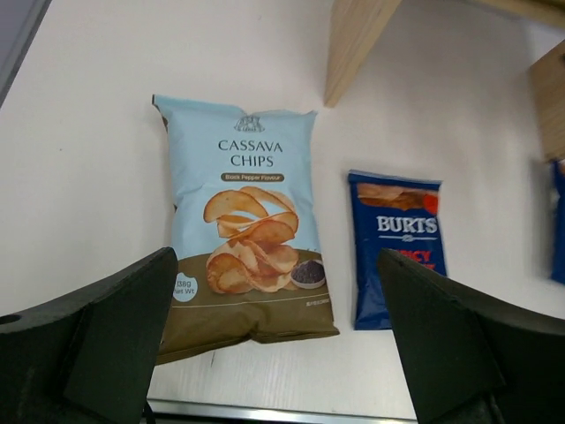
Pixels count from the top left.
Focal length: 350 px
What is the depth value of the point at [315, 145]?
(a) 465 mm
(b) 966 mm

(a) 465 mm

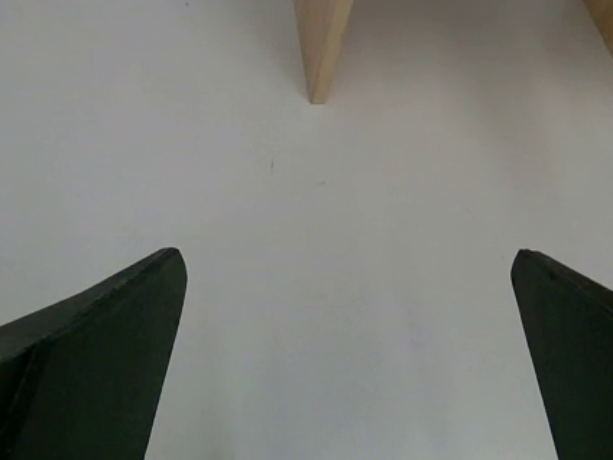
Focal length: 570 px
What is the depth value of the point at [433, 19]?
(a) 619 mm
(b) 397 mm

(a) 619 mm

